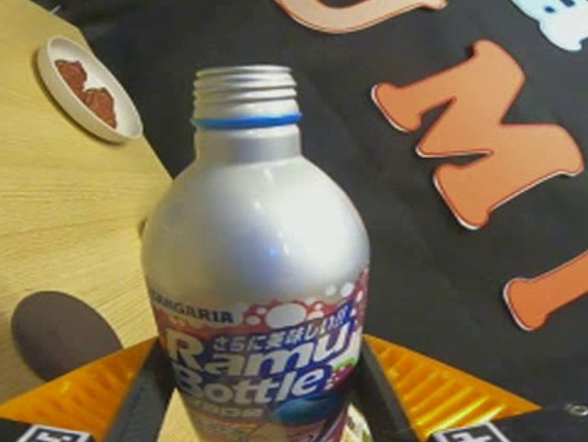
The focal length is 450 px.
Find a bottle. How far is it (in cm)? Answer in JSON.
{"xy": [254, 236], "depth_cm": 10.4}
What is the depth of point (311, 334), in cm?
10.9
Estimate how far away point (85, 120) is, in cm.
49.9
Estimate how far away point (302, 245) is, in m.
0.10
